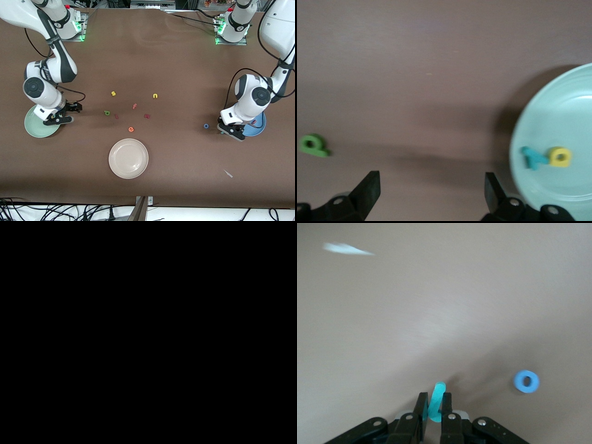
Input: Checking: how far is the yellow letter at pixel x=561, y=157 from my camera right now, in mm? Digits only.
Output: 223
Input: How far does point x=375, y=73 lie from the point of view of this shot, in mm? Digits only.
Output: 208
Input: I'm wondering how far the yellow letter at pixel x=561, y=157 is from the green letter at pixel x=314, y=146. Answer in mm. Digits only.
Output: 310
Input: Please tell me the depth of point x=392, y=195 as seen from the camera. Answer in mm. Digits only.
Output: 238
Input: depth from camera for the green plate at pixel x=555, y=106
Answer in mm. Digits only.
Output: 212
